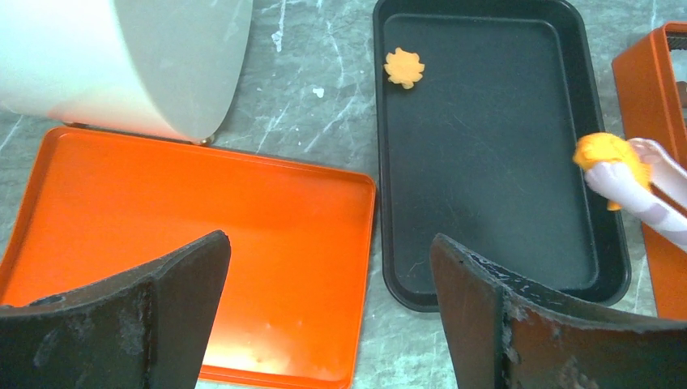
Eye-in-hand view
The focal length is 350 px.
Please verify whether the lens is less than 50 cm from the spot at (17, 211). yes
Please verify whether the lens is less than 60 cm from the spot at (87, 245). yes
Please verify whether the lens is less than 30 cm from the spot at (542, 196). no
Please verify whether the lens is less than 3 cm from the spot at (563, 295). no
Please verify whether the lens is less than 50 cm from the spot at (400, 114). yes
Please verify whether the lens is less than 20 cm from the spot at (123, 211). no
